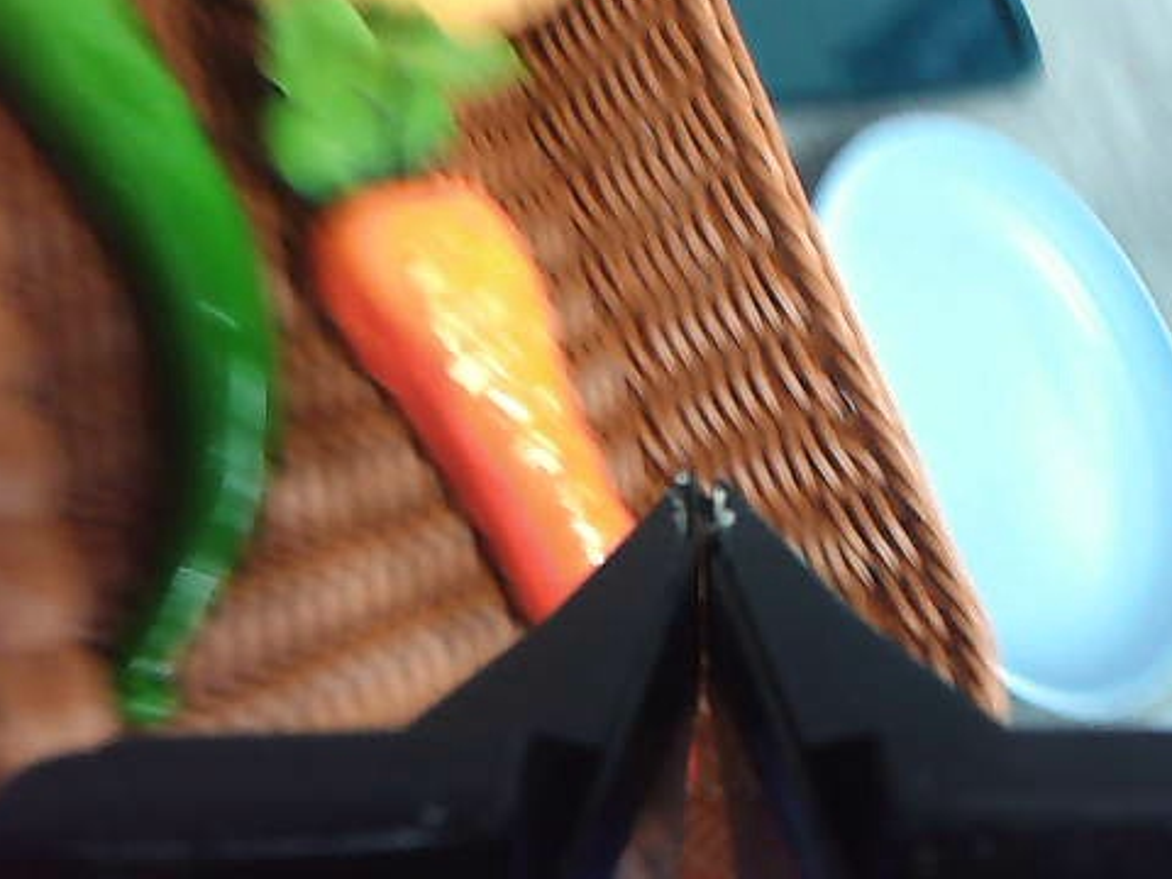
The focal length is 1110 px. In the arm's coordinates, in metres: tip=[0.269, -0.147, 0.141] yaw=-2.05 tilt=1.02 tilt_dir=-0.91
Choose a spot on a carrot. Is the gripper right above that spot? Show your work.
Carrot: pixel (426, 269)
Spot straight below the gripper: (353, 689)
Gap right in the picture: about -0.011 m (as if seen from straight overhead; perspective puts the point's pixel right of the landing spot)
Gap up in the picture: about 0.073 m
Picture right, in the arm's axes = (cos(yaw), sin(yaw)) = (cos(-2.05), sin(-2.05)) = (-0.461, -0.887)
Picture up, in the arm's axes = (-sin(yaw), cos(yaw)) = (0.887, -0.461)
Move = gap right * picture right + gap up * picture up = -0.011 * (-0.461, -0.887) + 0.073 * (0.887, -0.461) = (0.070, -0.024) m
New position = tip + move = (0.269, -0.147) + (0.070, -0.024) = (0.339, -0.171) m
Distance to move = sqrt(0.070^2 + (-0.024)^2) = 0.074 m
Lined up (within 0.02 m)? 0.074 >= 0.02, so no
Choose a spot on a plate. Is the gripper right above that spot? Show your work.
Plate: pixel (1016, 330)
Spot straight below the gripper: (353, 689)
Gap right in the picture: about 0.232 m
Gap up in the picture: about 0.153 m
Picture right, in the arm's axes = (cos(yaw), sin(yaw)) = (cos(-2.05), sin(-2.05)) = (-0.461, -0.887)
Picture up, in the arm's axes = (-sin(yaw), cos(yaw)) = (0.887, -0.461)
Move = gap right * picture right + gap up * picture up = 0.232 * (-0.461, -0.887) + 0.153 * (0.887, -0.461) = (0.029, -0.276) m
New position = tip + move = (0.269, -0.147) + (0.029, -0.276) = (0.298, -0.423) m
Distance to move = sqrt(0.029^2 + (-0.276)^2) = 0.278 m
Lined up (within 0.02 m)? 0.278 >= 0.02, so no
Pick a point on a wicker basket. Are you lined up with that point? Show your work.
Wicker basket: pixel (638, 159)
Spot straight below the gripper: (353, 689)
Gap right in the picture: about 0.043 m
Gap up in the picture: about 0.129 m
Picture right, in the arm's axes = (cos(yaw), sin(yaw)) = (cos(-2.05), sin(-2.05)) = (-0.461, -0.887)
Picture up, in the arm's axes = (-sin(yaw), cos(yaw)) = (0.887, -0.461)
Move = gap right * picture right + gap up * picture up = 0.043 * (-0.461, -0.887) + 0.129 * (0.887, -0.461) = (0.095, -0.098) m
New position = tip + move = (0.269, -0.147) + (0.095, -0.098) = (0.364, -0.245) m
Distance to move = sqrt(0.095^2 + (-0.098)^2) = 0.136 m
Lined up (within 0.02 m)? 0.136 >= 0.02, so no
